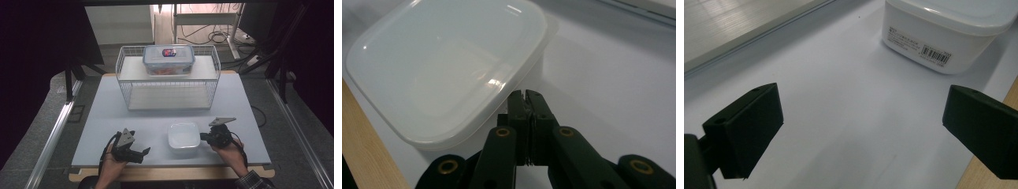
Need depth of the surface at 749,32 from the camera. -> 8.2 inches
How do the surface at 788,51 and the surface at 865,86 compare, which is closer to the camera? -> the surface at 865,86
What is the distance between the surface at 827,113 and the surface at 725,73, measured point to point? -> 5.1 inches
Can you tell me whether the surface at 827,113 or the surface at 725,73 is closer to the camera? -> the surface at 827,113
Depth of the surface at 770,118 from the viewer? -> 3.2 inches
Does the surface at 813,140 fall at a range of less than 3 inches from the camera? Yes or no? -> no
